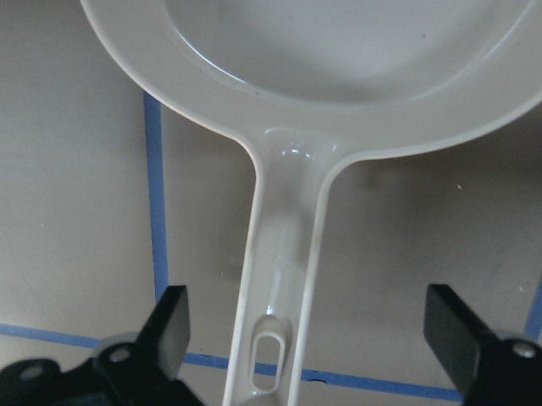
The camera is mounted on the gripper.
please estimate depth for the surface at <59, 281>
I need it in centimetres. Roughly 27.1 centimetres
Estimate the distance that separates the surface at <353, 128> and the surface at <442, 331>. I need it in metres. Roughly 0.109 metres
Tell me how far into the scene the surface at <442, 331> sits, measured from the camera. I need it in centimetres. Roughly 12.8 centimetres
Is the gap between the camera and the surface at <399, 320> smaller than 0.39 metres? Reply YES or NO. YES
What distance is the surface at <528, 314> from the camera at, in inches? Roughly 9.5 inches
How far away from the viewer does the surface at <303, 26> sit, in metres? Roughly 0.199 metres
